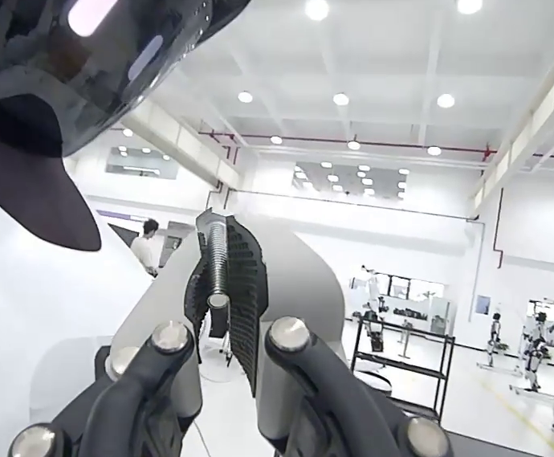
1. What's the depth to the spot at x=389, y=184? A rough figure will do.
~7.8 m
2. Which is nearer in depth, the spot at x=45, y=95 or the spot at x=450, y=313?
the spot at x=45, y=95
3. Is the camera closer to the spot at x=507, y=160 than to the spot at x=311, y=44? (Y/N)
N
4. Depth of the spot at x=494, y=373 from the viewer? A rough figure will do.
~6.3 m
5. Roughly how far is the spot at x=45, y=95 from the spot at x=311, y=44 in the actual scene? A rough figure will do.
~5.8 m
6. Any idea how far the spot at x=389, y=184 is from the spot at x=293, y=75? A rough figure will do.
~2.9 m
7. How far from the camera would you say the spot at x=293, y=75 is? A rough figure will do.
~6.2 m
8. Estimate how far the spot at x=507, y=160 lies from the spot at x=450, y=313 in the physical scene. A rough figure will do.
~2.8 m
